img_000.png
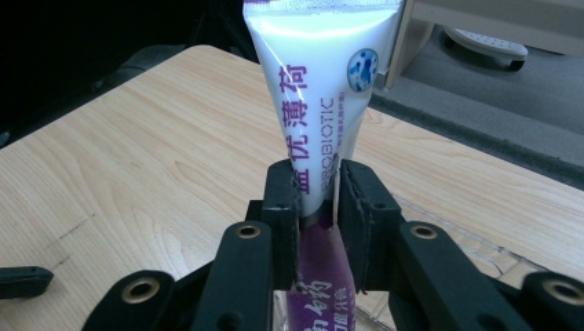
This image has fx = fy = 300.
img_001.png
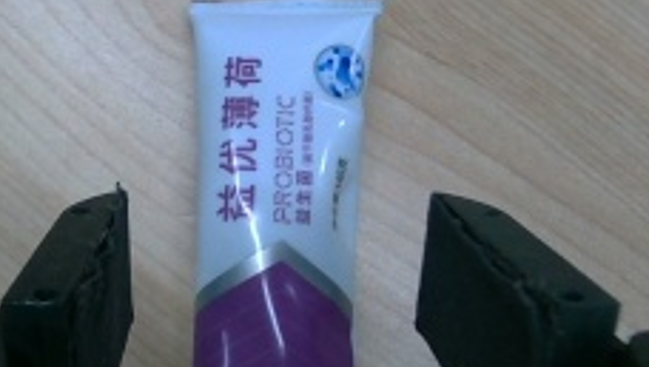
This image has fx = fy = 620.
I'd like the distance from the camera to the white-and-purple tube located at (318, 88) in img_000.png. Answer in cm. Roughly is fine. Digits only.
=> 8
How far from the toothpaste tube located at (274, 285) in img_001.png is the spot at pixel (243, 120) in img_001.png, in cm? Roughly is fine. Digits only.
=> 4
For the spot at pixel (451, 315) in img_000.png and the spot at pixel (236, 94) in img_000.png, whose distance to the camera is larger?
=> spot at pixel (236, 94) in img_000.png
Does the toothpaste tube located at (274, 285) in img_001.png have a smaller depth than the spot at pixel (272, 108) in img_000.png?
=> yes
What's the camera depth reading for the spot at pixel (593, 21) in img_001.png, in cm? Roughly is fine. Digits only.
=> 17
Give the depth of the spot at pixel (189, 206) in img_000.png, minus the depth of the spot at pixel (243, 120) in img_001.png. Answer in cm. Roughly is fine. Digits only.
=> 12
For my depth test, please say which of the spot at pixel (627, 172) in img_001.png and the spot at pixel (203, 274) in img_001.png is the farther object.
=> spot at pixel (627, 172) in img_001.png
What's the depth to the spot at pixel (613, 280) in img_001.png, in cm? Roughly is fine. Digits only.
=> 16
